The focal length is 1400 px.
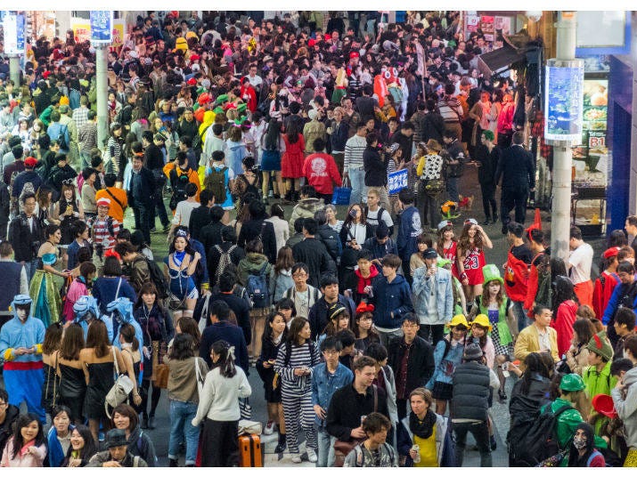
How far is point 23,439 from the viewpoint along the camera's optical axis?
10783 mm

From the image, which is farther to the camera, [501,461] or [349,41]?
[349,41]

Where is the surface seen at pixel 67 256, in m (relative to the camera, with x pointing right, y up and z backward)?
(-2.88, -0.21, -16.11)

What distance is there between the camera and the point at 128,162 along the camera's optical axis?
20143mm

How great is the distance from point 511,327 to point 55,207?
620 cm

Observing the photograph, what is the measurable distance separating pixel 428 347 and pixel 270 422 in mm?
1698

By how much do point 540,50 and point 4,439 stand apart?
1355 centimetres

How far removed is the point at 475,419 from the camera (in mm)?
11358

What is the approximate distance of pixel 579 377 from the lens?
11170 millimetres

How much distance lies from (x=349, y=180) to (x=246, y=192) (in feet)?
8.59

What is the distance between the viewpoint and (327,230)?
15391 millimetres

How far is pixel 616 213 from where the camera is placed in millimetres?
19715

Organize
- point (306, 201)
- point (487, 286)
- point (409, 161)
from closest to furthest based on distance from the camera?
point (487, 286) < point (306, 201) < point (409, 161)

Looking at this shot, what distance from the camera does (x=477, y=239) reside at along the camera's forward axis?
15241 millimetres

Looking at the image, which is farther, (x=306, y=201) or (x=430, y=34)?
(x=430, y=34)

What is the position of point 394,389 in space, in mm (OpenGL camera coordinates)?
(614, -1223, -11367)

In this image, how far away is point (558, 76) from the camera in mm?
14045

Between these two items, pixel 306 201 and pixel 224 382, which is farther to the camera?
pixel 306 201

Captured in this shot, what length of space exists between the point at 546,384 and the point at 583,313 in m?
1.35

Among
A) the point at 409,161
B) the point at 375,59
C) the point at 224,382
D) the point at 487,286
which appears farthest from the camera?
the point at 375,59

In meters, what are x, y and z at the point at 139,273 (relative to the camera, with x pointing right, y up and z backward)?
(-1.83, -0.36, -14.31)

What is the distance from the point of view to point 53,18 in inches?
1771

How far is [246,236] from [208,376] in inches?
185
